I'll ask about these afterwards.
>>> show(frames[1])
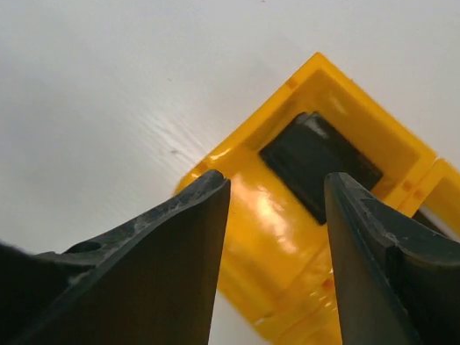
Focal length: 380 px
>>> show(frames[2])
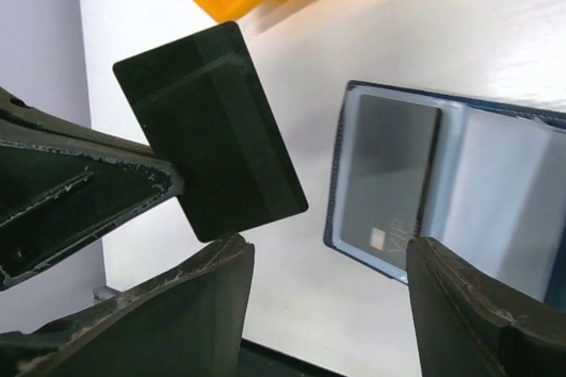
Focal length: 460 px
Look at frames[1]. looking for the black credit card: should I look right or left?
right
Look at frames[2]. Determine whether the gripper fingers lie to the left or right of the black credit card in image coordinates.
left
